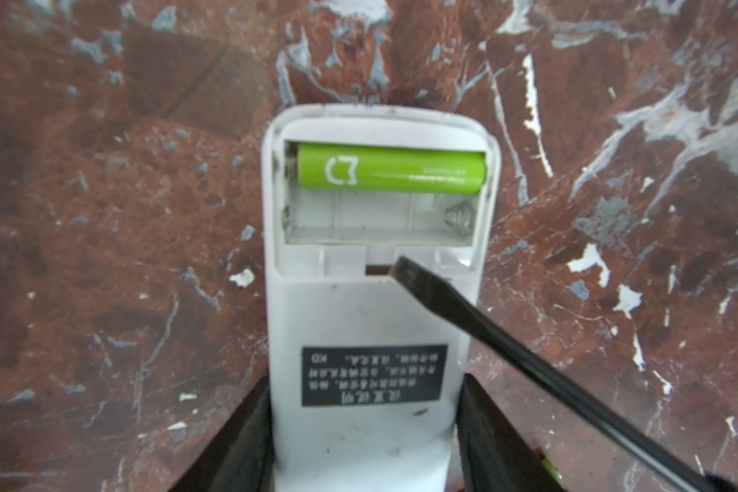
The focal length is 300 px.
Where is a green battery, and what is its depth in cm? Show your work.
Pixel: (350, 167)
Edges: (296, 165), (485, 174)
Size in the image = sqrt((485 - 296)**2 + (174 - 165)**2) = 189 px
Physical size ~ 4.2 cm
Distance from the camera = focal length * physical size / size in the image = 300 * 4.2 / 189 = 6.7 cm
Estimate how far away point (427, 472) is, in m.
0.087
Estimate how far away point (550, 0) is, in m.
0.077
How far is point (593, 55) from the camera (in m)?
0.082
